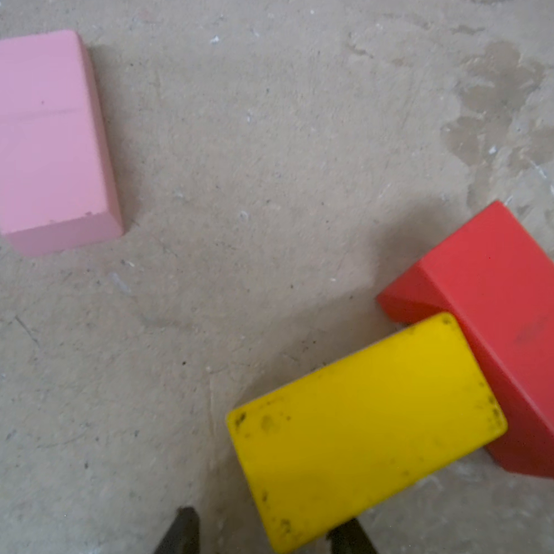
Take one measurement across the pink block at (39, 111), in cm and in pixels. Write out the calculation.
Real span ≈ 6.2 cm
Endpoints: (26, 36), (64, 247)
Apparent span = √((64 - 26)² + (247 - 36)²) = 214 px
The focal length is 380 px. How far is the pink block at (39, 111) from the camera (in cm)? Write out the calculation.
Distance from the camera = focal length × real span / apparent span = 380 × 6.2 / 214 = 11.0 cm
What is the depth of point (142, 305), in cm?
11.3
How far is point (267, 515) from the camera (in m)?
0.076
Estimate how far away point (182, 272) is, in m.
0.117
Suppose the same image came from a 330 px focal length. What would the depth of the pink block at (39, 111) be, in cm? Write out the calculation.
Distance from the camera = focal length × real span / apparent span = 330 × 6.2 / 214 = 9.6 cm
